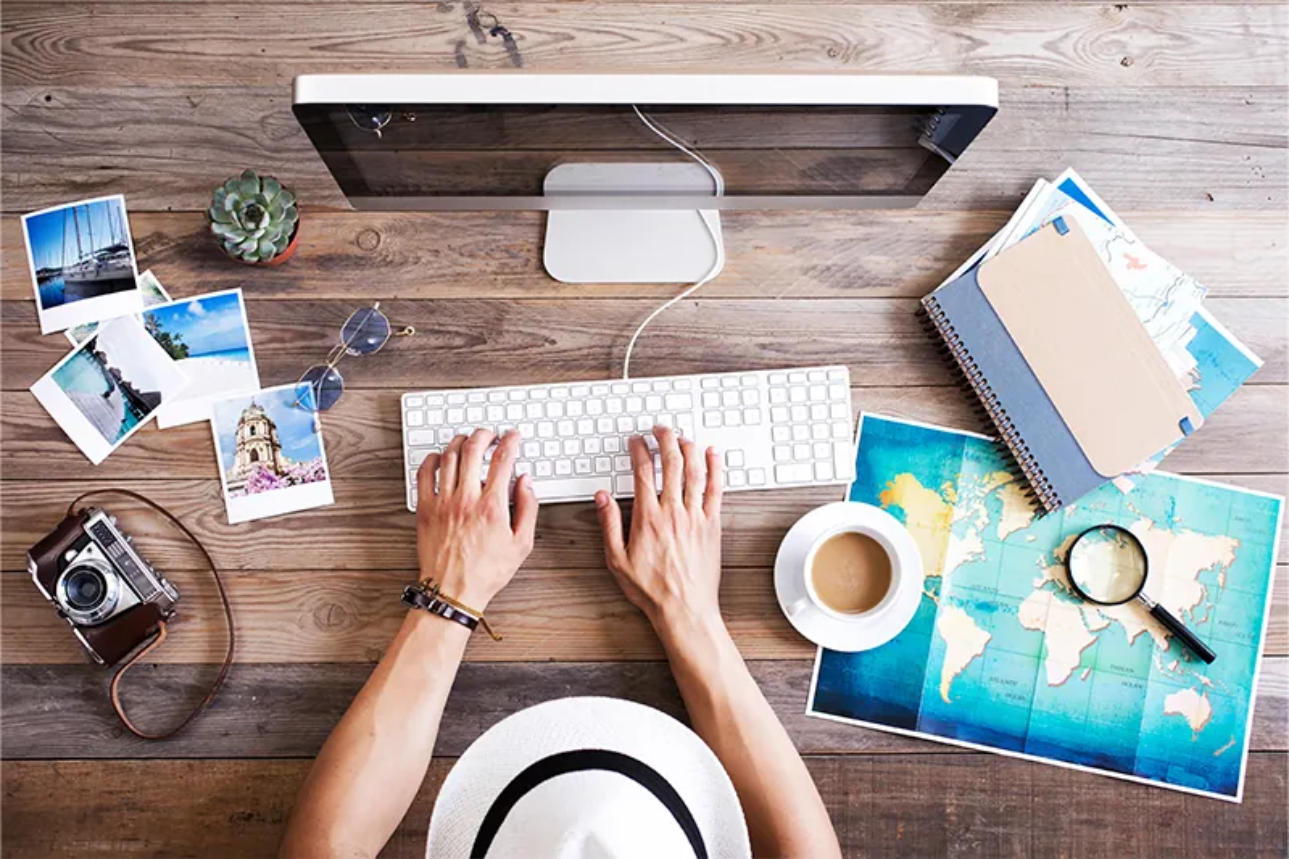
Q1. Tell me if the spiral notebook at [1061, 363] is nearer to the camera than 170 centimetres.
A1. yes

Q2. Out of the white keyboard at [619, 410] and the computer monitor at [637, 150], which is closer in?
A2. the computer monitor

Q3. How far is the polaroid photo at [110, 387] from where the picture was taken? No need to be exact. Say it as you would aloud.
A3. one hundred eight centimetres

